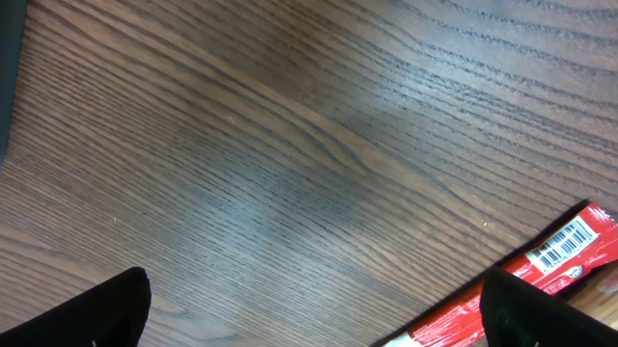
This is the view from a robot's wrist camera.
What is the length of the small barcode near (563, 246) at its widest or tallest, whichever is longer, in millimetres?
I'd say 33 mm.
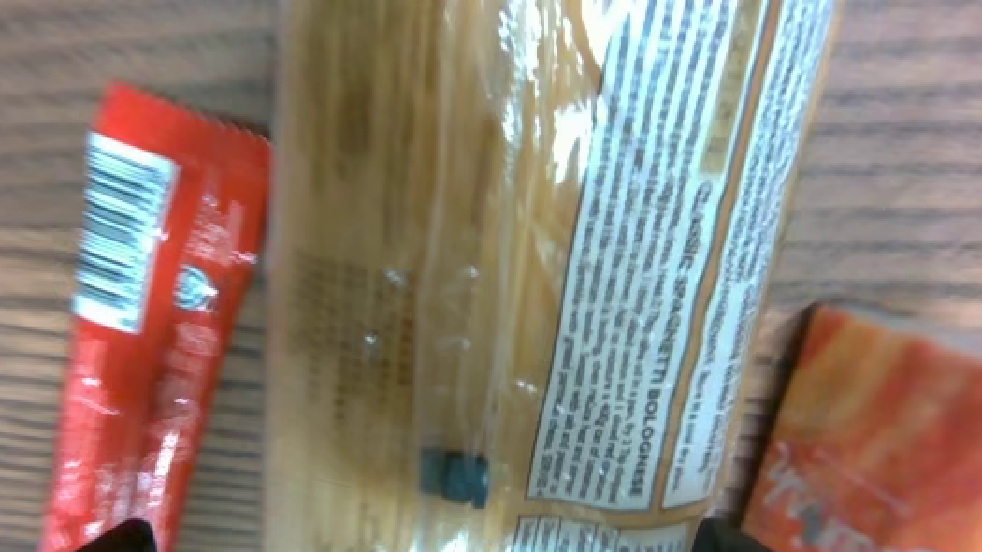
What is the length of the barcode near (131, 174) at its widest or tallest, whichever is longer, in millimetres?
I'd say 32 mm.
